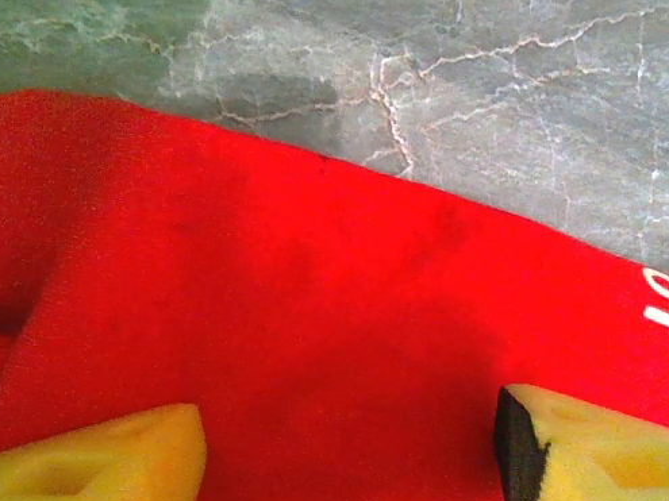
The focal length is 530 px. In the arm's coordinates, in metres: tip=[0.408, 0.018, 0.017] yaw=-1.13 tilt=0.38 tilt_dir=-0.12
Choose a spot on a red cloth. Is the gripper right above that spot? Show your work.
Red cloth: at (343, 311)
Spot straight below the gripper: (346, 413)
Gap right in the picture: about 0.000 m
Gap up in the picture: about 0.019 m
Picture right, in the arm's axes = (cos(yaw), sin(yaw)) = (cos(-1.13), sin(-1.13)) = (0.427, -0.904)
Picture up, in the arm's axes = (-sin(yaw), cos(yaw)) = (0.904, 0.427)
Move = gap right * picture right + gap up * picture up = 0.000 * (0.427, -0.904) + 0.019 * (0.904, 0.427) = (0.017, 0.008) m
Goal = tip + move = (0.408, 0.018) + (0.017, 0.008) = (0.425, 0.026) m
Length of the move = sqrt(0.017^2 + 0.008^2) = 0.019 m
Lined up (within 0.02 m)? 0.019 < 0.02, so yes
